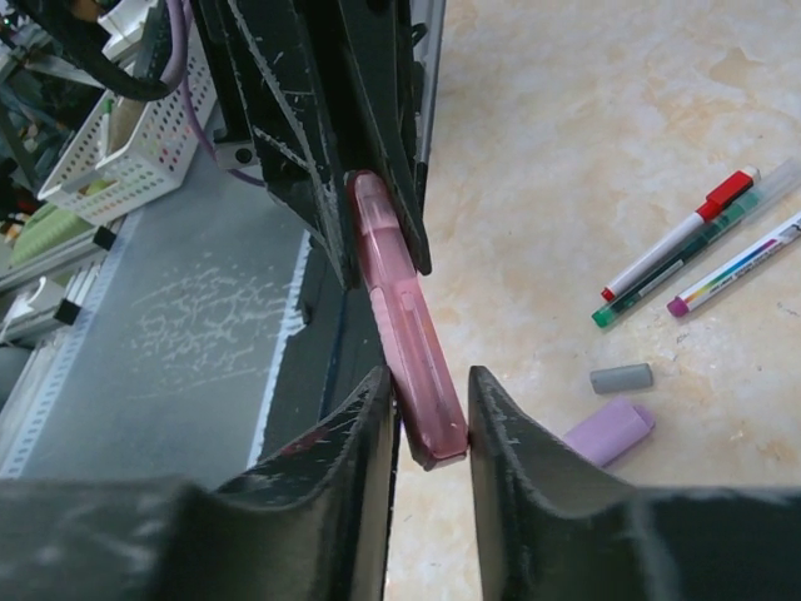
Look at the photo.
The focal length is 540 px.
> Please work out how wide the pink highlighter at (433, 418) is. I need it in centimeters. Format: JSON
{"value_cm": 1.3}
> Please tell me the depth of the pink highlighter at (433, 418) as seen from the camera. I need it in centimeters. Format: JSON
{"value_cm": 12.8}
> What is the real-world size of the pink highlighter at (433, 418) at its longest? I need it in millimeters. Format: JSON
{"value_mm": 82}
